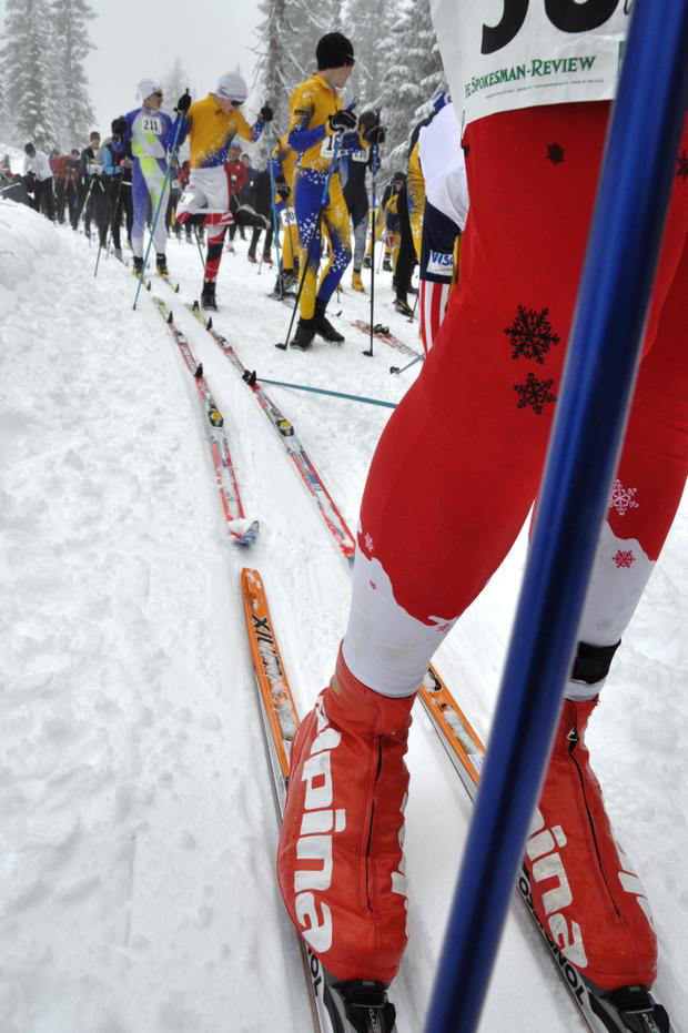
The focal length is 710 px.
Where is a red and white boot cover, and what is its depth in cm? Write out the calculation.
Pixel: (347, 831)
Edge pixels: (341, 655), (347, 978)
Size in pixels = √((347 - 341)² + (978 - 655)²) = 323 px
Actual size ≈ 26.7 cm
Depth = focal length × actual size / size in pixels = 710 × 26.7 / 323 = 58.7 cm
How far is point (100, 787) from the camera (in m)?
0.617
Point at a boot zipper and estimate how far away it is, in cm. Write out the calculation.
Pixel: (592, 824)
Edge pixels: (569, 731), (618, 915)
Size in pixels = √((618 - 569)² + (915 - 731)²) = 190 px
Actual size ≈ 17.4 cm
Depth = focal length × actual size / size in pixels = 710 × 17.4 / 190 = 65.0 cm
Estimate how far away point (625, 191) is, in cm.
29.3
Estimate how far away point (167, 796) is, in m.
0.631
